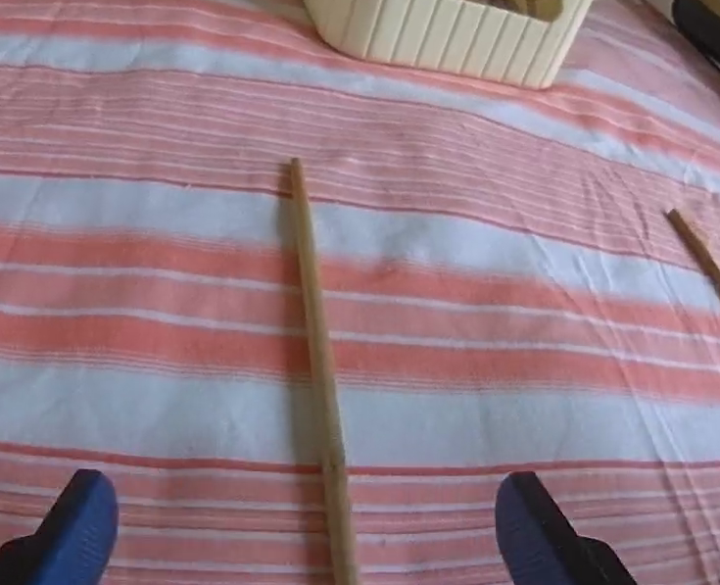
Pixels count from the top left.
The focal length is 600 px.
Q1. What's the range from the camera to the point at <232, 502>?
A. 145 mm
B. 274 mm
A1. A

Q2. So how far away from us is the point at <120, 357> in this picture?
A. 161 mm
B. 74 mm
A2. A

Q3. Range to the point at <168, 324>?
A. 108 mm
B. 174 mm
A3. B

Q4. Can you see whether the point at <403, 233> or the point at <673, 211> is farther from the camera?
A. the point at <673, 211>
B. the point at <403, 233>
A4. A

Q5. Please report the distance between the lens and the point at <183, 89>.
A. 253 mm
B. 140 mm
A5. A

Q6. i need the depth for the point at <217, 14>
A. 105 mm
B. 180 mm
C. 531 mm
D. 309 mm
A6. D

